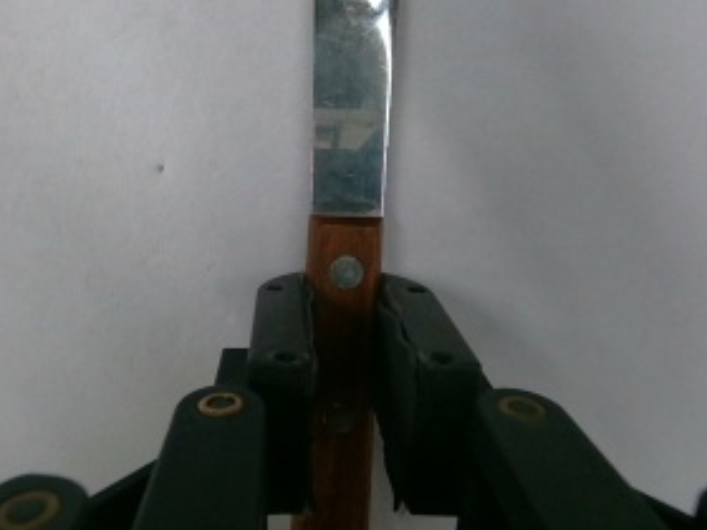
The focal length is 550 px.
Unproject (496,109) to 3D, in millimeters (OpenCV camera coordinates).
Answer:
(25, -28, 103)

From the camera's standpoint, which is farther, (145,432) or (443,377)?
(145,432)

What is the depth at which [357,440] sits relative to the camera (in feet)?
0.294

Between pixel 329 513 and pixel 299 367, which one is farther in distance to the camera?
pixel 329 513

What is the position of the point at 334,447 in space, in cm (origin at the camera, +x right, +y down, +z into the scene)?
(-0.3, 3.0, 8.9)

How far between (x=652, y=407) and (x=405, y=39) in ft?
0.286

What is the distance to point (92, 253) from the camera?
0.323 feet

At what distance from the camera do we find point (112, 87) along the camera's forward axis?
94 millimetres

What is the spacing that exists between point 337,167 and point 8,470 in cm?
9.0

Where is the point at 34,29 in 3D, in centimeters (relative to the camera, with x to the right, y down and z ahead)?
(-5.6, -4.2, 9.1)

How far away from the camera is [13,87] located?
0.092 m

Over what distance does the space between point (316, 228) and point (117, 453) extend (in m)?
0.064

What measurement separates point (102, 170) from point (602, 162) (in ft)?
0.301

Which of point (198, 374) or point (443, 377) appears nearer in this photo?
point (443, 377)

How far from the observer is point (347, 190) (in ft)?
0.288

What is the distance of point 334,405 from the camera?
0.088 meters

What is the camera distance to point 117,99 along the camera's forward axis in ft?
0.310

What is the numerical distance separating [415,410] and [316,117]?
0.048m

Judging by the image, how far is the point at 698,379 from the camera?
11.8 cm

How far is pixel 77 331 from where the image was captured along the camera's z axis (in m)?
0.100

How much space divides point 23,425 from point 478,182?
0.101m
